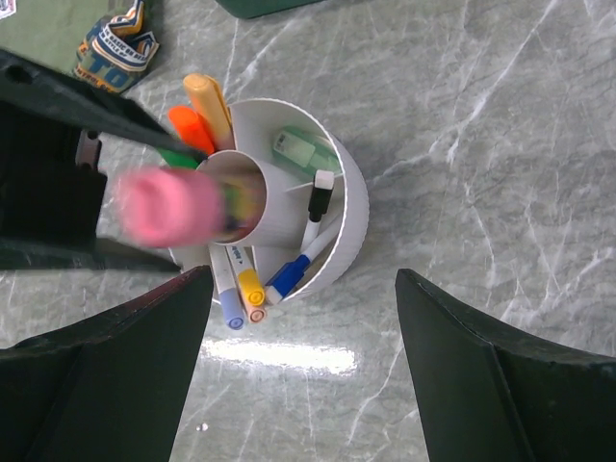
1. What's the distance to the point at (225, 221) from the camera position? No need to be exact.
Around 9 in.
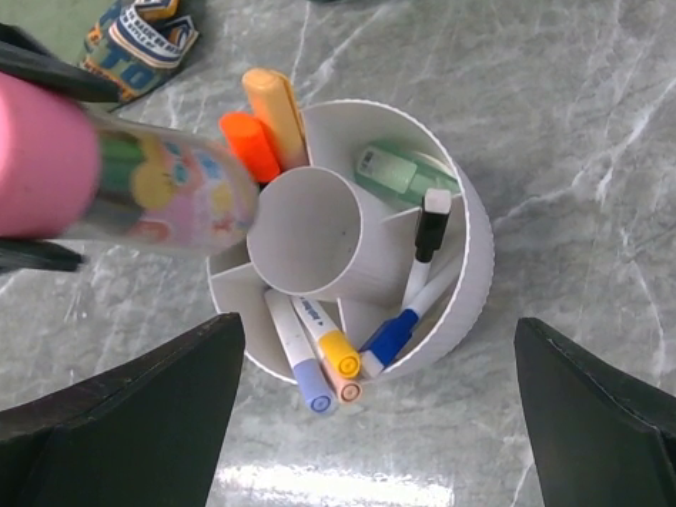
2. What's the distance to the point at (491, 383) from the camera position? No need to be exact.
Around 13 in.
